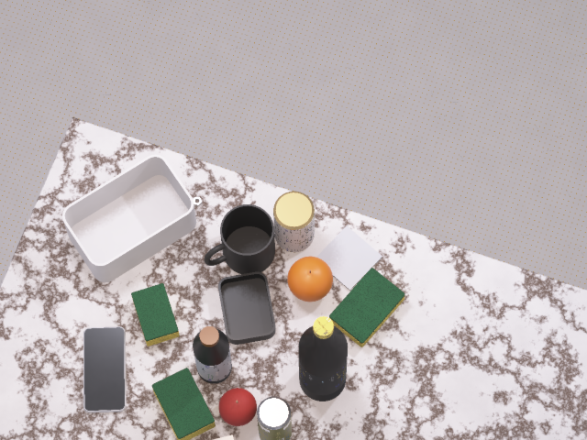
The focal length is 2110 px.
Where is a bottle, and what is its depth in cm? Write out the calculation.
Pixel: (323, 360)
Edge pixels: (299, 358), (347, 358)
Apparent size = 347 − 299 = 48 px
Real size ≈ 7.3 cm
Distance = focal length × real size ÷ apparent size = 2110 × 7.3 ÷ 48 = 320.9 cm
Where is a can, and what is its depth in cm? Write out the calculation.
Pixel: (293, 221)
Edge pixels: (274, 221), (314, 221)
Apparent size = 314 − 274 = 40 px
Real size ≈ 6.3 cm
Distance = focal length × real size ÷ apparent size = 2110 × 6.3 ÷ 40 = 332.3 cm
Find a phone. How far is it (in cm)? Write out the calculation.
Pixel: (105, 369)
Edge pixels: (105, 327), (105, 412)
Apparent size = 412 − 327 = 85 px
Real size ≈ 14.0 cm
Distance = focal length × real size ÷ apparent size = 2110 × 14.0 ÷ 85 = 347.5 cm
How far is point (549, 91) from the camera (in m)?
4.469
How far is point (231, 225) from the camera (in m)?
3.468
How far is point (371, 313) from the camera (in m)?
3.430
